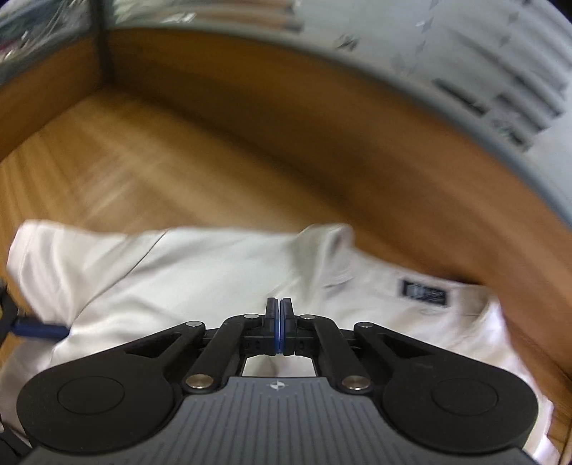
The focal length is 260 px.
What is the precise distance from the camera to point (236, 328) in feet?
0.30

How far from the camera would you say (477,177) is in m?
0.15

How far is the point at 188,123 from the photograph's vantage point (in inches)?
12.57

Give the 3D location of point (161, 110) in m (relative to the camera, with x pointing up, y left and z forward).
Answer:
(0.194, 0.173, 0.338)

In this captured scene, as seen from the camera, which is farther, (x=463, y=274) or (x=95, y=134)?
(x=95, y=134)

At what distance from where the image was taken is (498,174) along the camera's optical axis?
0.454 ft

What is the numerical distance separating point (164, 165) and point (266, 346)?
9.88 inches

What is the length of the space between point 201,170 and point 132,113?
0.639 ft

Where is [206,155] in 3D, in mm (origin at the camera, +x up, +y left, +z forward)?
(97, 80, 286)

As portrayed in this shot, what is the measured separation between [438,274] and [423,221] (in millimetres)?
62

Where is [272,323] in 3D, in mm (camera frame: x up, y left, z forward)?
(-33, 2, 103)

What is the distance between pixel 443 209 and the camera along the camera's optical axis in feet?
0.63

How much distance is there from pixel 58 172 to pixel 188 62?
0.23m

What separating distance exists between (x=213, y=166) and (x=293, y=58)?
0.14m

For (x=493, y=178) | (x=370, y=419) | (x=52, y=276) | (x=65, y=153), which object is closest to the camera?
(x=370, y=419)

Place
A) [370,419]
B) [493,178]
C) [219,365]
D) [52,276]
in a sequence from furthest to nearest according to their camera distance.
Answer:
[52,276], [493,178], [219,365], [370,419]

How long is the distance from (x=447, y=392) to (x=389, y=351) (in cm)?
2.4

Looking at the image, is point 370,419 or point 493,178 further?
point 493,178

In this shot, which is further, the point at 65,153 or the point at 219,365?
the point at 65,153

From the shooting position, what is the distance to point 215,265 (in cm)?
20.8

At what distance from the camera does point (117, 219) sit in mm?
229

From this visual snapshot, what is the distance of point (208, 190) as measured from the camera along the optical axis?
0.839ft

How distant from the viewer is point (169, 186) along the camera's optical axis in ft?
0.84
